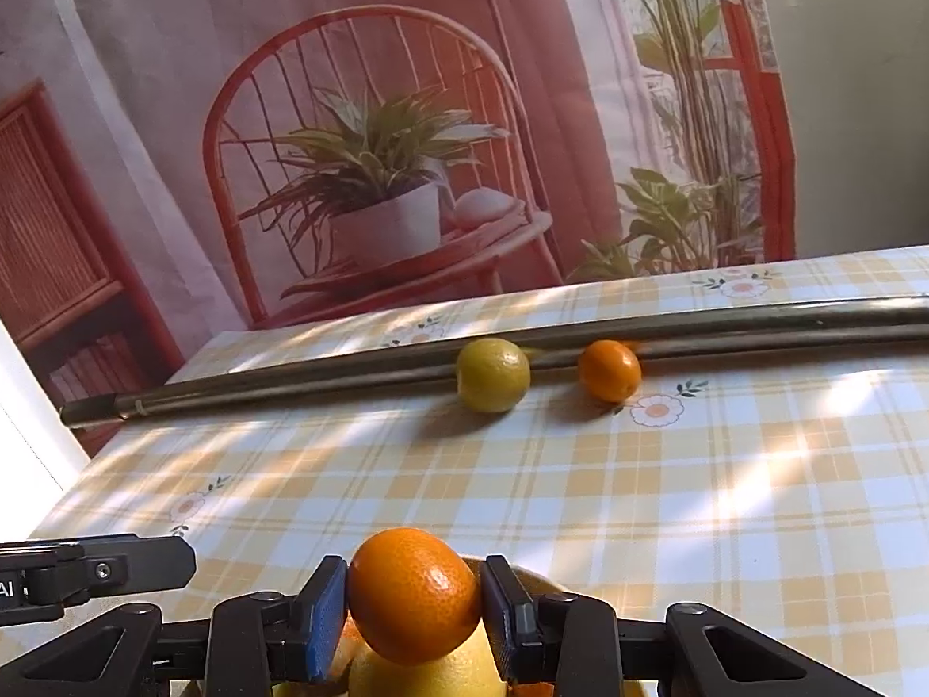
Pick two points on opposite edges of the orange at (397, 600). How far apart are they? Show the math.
Real size: about 2.8 cm
Endpoints: (355, 620), (468, 567)
Size in the image = sqrt((468 - 355)^2 + (620 - 567)^2) = 125 px
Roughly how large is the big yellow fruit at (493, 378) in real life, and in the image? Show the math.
Real size: about 4.6 cm
Endpoints: (493, 338), (493, 413)
Size in the image = 413 - 338 = 75 px
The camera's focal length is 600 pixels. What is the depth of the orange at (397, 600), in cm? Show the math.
Distance = focal length * real size / size in the image = 600 * 2.8 / 125 = 13.4 cm
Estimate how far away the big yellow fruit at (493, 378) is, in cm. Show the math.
Distance = focal length * real size / size in the image = 600 * 4.6 / 75 = 36.8 cm
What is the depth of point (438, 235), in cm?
74.6
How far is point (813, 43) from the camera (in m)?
0.863
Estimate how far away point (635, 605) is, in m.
0.232
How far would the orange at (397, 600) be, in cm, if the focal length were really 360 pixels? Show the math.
Distance = focal length * real size / size in the image = 360 * 2.8 / 125 = 8.1 cm
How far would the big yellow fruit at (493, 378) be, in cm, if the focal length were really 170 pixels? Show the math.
Distance = focal length * real size / size in the image = 170 * 4.6 / 75 = 10.4 cm
